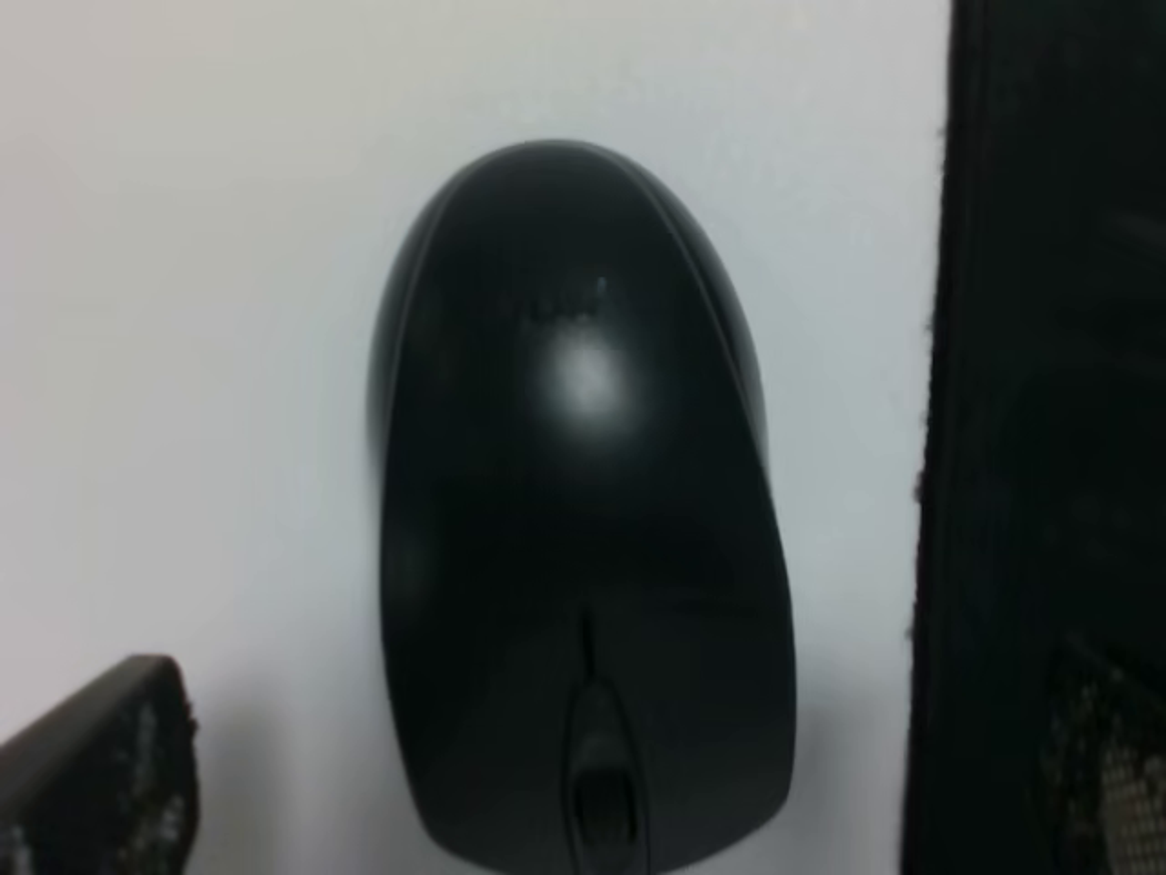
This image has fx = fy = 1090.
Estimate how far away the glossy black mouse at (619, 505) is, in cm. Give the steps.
Real size ≈ 5.1 cm
Edges: (381, 530), (767, 491)
Size in the image = sqrt((767 - 381)^2 + (530 - 491)^2) = 388 px
Distance = focal length * real size / size in the image = 1090 * 5.1 / 388 = 14.3 cm
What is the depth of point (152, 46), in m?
0.16
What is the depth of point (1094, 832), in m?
0.11
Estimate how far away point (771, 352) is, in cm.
17.1
